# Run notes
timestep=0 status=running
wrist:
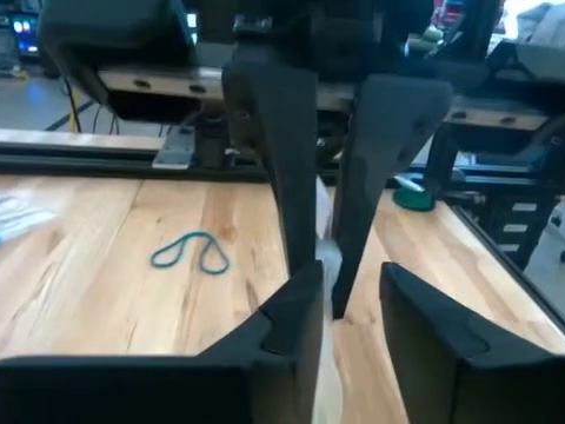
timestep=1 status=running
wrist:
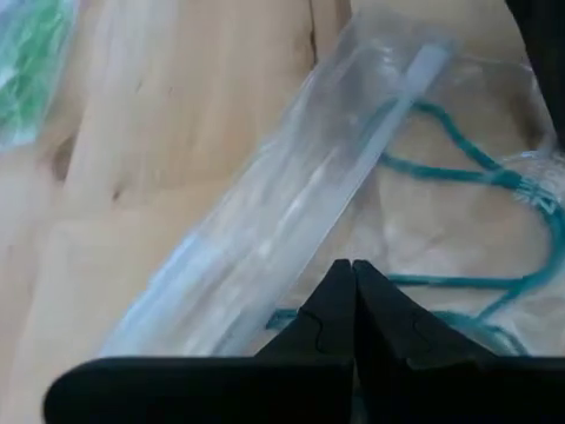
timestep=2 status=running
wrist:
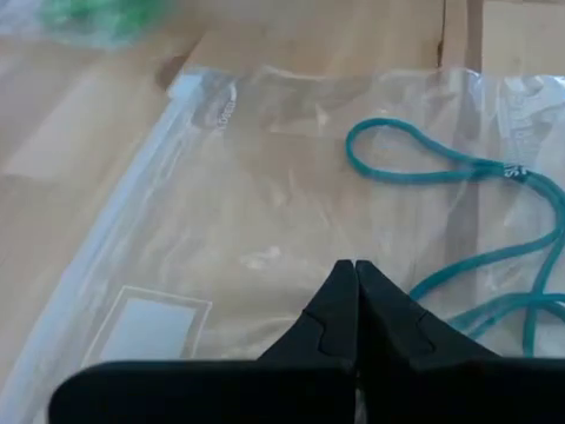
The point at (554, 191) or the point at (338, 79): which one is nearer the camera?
point at (554, 191)
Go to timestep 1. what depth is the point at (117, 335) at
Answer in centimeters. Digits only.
13.2
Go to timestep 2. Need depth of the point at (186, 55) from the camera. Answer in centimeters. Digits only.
17.0
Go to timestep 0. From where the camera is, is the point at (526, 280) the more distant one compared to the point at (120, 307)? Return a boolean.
true
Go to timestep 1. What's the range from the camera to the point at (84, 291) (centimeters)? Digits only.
14.5
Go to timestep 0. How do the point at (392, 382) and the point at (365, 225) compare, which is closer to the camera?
point at (365, 225)
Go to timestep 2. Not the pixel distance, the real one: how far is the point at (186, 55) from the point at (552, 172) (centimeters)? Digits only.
15.0
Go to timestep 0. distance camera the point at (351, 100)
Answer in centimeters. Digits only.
13.9
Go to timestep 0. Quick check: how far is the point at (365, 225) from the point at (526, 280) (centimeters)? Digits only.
39.3
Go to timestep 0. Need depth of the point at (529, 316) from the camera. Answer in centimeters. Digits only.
36.1
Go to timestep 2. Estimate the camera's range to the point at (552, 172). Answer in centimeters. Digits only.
11.5
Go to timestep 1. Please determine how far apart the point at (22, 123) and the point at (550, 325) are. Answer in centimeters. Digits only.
24.1
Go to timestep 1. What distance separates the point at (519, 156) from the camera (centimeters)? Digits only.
11.3
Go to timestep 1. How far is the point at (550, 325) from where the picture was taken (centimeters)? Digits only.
9.1
